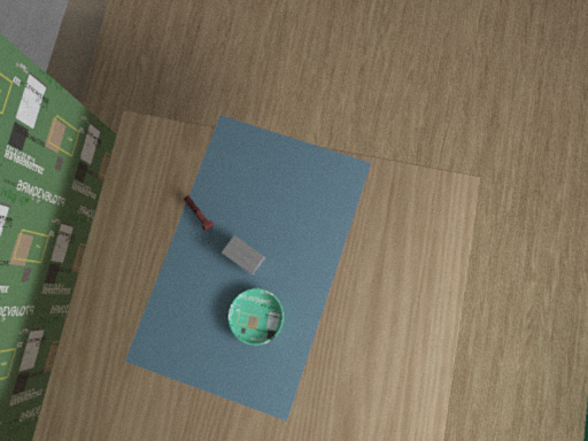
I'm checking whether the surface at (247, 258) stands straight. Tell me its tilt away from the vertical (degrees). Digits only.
90
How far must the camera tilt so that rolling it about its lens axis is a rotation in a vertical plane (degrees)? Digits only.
80
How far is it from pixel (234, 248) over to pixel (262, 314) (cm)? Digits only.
16.3
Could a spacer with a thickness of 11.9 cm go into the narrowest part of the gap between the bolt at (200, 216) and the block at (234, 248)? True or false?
False
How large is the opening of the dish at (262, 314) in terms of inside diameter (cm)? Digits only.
11.8
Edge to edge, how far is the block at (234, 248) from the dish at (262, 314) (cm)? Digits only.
3.3
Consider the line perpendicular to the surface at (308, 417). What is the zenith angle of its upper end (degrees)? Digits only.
0
